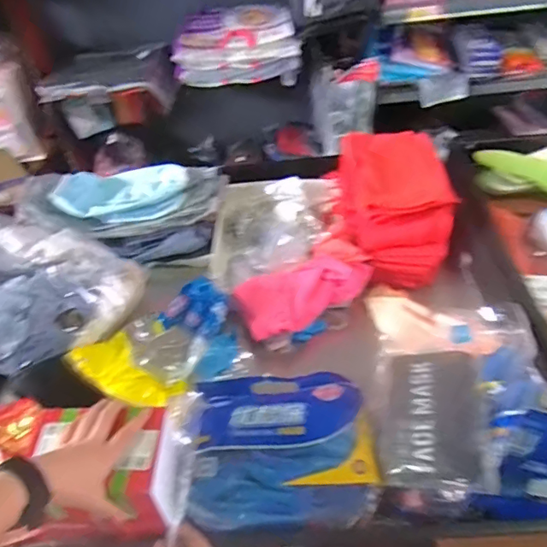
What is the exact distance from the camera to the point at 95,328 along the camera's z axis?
81.5 cm

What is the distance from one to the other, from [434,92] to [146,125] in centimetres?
117.0

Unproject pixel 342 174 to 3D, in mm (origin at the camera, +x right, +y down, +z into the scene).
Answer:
(139, -202, 1060)

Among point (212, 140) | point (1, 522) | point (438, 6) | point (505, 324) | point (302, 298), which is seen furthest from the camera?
point (212, 140)

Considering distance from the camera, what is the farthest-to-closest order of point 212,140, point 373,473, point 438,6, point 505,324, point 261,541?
point 212,140 → point 438,6 → point 261,541 → point 505,324 → point 373,473

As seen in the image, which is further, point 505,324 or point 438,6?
point 438,6

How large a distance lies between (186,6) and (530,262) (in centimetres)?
152.9

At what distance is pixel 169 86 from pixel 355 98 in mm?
679

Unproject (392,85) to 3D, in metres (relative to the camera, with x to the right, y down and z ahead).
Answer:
(0.386, -0.614, 1.713)

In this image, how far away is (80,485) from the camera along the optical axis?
1.719 feet

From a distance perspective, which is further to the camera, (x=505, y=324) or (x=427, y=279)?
(x=427, y=279)

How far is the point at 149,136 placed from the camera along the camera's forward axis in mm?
2221

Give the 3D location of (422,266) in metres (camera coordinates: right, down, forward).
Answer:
(0.264, -0.011, 0.918)

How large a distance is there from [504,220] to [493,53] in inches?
38.69

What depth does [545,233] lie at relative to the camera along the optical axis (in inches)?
37.50

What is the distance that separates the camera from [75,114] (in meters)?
1.942

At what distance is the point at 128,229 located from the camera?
1.032 m

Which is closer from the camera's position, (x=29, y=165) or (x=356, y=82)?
(x=356, y=82)

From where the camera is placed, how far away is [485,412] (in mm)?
616

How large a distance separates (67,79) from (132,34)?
0.971 ft

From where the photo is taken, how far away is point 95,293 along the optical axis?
82.4 centimetres

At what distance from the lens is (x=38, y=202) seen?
41.12 inches

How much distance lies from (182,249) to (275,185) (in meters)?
0.241
